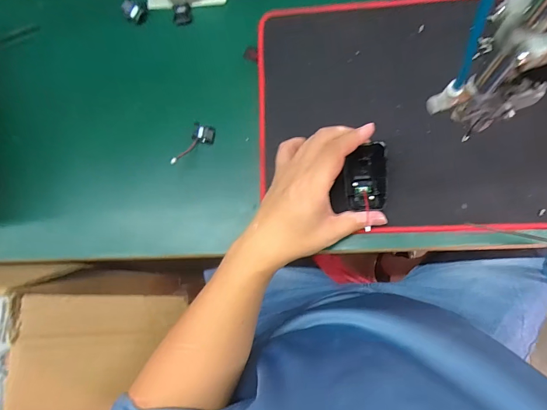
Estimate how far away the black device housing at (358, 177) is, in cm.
37.2
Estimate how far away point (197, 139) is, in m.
0.397
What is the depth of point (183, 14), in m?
0.416
